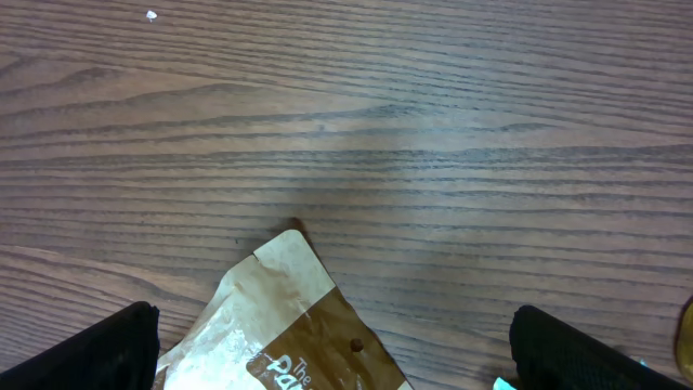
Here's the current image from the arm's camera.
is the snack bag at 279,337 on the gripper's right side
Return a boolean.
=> False
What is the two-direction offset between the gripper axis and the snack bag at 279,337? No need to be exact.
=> 3 cm to the left and 7 cm down.
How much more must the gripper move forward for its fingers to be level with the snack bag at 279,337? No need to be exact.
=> 6 cm.
